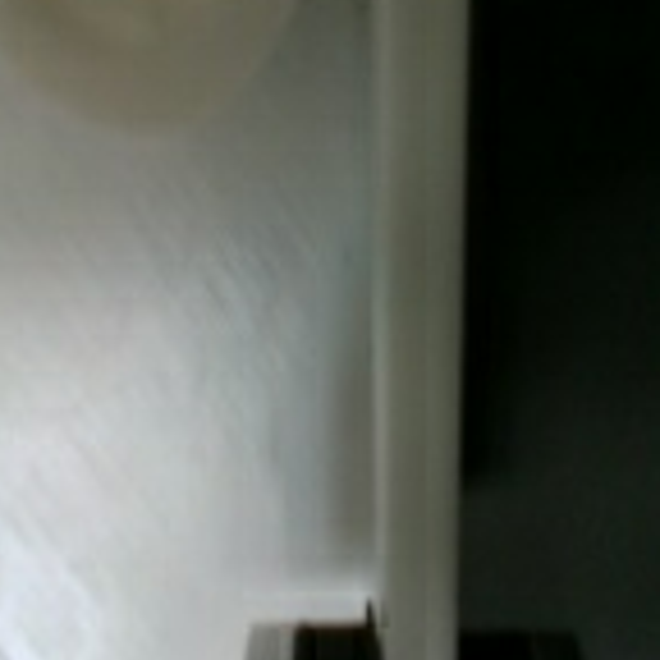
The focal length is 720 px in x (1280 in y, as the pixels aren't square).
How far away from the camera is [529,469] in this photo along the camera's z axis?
117 mm

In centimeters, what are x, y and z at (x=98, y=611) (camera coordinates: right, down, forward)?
(-3.8, 2.6, 12.1)

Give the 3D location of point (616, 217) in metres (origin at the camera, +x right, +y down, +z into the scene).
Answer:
(0.043, -0.010, 0.107)

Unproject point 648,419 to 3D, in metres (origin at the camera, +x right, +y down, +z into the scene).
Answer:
(0.051, 0.008, 0.115)

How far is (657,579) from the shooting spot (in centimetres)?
12.1

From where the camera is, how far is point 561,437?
0.379ft

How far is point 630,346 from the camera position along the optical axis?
112mm

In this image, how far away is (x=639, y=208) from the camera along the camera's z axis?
10.7 centimetres

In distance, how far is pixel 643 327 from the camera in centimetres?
11.1

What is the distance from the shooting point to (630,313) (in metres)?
0.111

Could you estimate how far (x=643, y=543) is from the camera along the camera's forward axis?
0.120m

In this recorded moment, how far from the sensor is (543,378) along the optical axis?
113 mm
